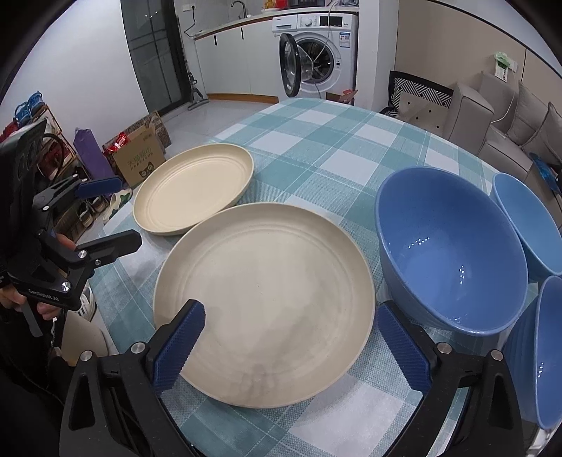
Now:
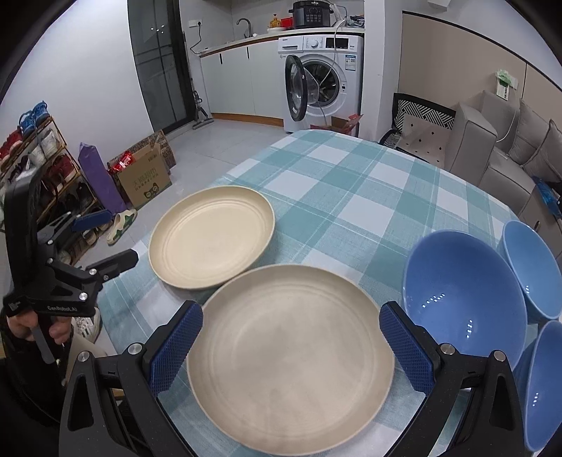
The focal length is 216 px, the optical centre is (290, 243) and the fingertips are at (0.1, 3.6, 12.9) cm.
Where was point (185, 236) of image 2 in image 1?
[169, 192]
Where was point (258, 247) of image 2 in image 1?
[236, 193]
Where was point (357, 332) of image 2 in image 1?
[334, 273]
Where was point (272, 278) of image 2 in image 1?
[245, 219]
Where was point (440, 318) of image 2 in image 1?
[428, 265]
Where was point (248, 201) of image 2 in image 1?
[231, 157]
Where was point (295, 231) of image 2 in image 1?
[275, 180]
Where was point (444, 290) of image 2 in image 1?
[431, 234]
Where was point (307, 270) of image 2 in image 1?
[282, 209]
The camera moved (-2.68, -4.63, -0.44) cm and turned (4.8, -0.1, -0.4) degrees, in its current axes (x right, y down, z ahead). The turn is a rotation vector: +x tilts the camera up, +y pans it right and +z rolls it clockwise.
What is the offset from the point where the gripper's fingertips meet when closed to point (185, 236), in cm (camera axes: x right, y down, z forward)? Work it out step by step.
Match in image 1: (169, 192)
Lens distortion: too large to triangulate
Depth by eye: about 30.6 cm
Right of the camera: about -16.1 cm
Down from the camera: about -1.0 cm
Offset = (right, down, depth) - fingertips = (-16.1, -1.0, 30.6) - (0.1, 3.6, 12.9) = (-16.2, -4.6, 17.7) cm
Between the fingers? no
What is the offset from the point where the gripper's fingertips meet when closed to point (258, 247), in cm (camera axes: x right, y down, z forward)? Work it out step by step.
Match in image 1: (236, 193)
Lens distortion: small
Without the rotation = (236, 193) rotated by (-4.8, 0.1, 0.4) degrees = (238, 211)
Parallax in y = 211 - 247 = -36 px
Pixels from centre = 211 - 243 = -32 px
Depth = (focal length * move down - pixels from centre * move ahead) / parallax = (216 * (-4.63) - (-32) * (-0.44)) / (-36) = (-1000.08 - 14.08) / (-36) = -1014.16 / (-36) = 28.2 cm
Right of the camera = (x - centre x) * depth / focal length = (258 - 290) * 28.2 / 216 = -4.2 cm
Down from the camera = (y - centre y) * depth / focal length = (247 - 243) * 28.2 / 216 = 0.5 cm
Offset = (right, down, depth) - fingertips = (-4.2, 0.5, 28.2) - (0.1, 3.6, 12.9) = (-4.3, -3.1, 15.3) cm
Between the fingers? no
